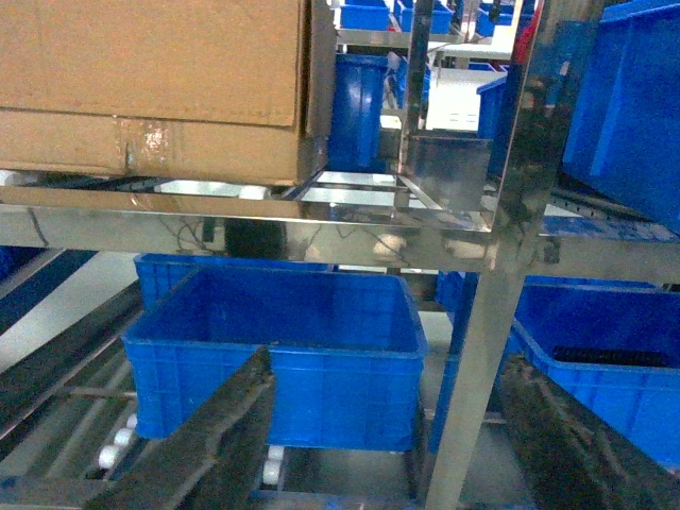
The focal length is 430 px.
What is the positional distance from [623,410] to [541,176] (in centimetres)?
46.4

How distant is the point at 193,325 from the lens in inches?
31.29

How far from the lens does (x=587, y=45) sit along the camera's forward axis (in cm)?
26.2

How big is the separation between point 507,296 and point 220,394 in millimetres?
299

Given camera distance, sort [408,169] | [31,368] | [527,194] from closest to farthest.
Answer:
1. [527,194]
2. [31,368]
3. [408,169]

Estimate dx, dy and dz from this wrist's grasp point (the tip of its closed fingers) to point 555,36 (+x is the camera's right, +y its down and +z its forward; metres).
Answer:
(0.120, -0.164, 0.158)

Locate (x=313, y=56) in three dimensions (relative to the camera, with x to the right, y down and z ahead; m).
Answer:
(-0.028, -0.179, 0.364)

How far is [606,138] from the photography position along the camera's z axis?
0.421 m

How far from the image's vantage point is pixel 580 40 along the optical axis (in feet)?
0.855

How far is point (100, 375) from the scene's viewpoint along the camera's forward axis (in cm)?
84.3

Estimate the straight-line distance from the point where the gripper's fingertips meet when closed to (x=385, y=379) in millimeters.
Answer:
486

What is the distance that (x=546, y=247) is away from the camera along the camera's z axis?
322 mm

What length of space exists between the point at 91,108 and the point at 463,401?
416 millimetres

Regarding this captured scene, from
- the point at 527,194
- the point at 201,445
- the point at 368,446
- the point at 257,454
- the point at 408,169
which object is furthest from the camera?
the point at 408,169

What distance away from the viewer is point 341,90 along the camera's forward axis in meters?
0.687

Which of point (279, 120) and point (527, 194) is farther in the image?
point (279, 120)

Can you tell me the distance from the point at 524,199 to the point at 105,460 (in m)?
0.644

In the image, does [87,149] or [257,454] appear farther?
[87,149]

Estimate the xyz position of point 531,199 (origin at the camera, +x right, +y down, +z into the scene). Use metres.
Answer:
(0.132, -0.047, 0.302)

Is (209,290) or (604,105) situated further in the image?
(209,290)

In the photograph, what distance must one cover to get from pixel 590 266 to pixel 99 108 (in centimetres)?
42.3

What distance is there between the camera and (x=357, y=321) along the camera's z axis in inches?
34.45

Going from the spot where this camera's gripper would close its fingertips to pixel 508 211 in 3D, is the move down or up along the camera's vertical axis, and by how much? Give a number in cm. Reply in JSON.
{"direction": "up", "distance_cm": 6.1}

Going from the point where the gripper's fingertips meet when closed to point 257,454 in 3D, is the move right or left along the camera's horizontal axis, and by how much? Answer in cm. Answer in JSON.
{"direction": "left", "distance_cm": 2.7}

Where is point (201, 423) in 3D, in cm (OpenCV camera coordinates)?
(-2.5, 2.7, 7.2)

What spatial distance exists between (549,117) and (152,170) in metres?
0.324

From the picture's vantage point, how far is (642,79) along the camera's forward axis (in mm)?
374
